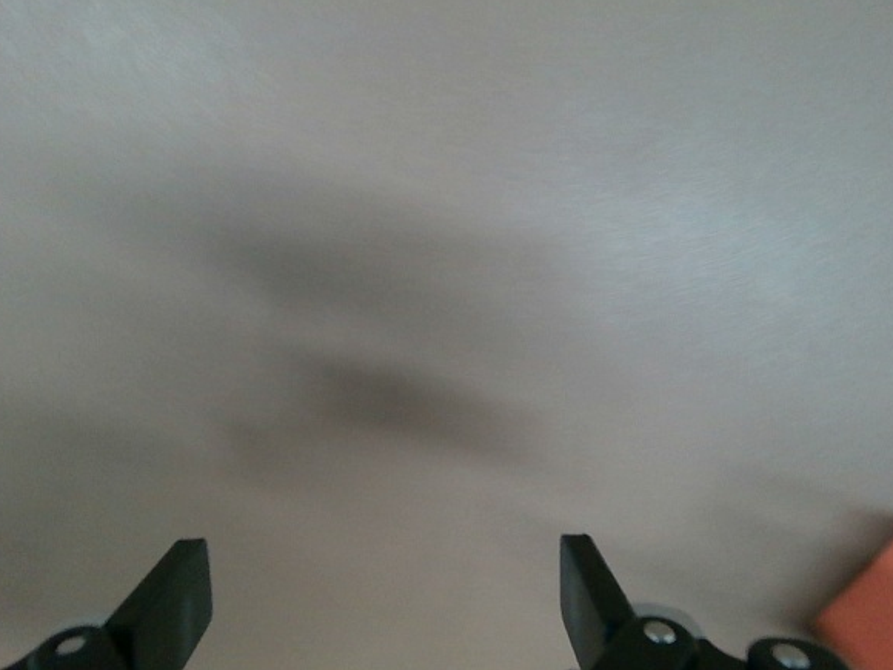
lateral/vertical alignment correction for the orange block
Answer:
right: 187 mm and down: 66 mm
If the end effector travels 40 mm straight along where it's pointed, does it stop short of the orange block? Yes or no?
Answer:
yes
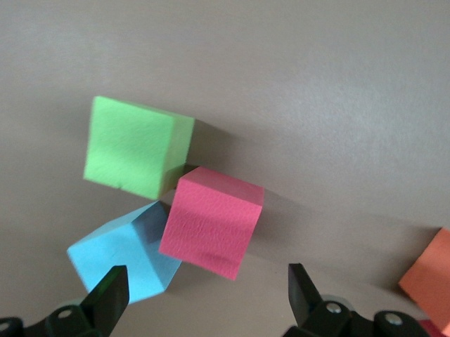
lateral/vertical alignment correction for the light blue block at (129, 240)
Answer:
left: 61 mm and up: 3 mm
If the end effector travels 92 mm straight along where it's pointed, does it stop short of the light blue block at (129, 240)? Yes or no?
Answer:
no
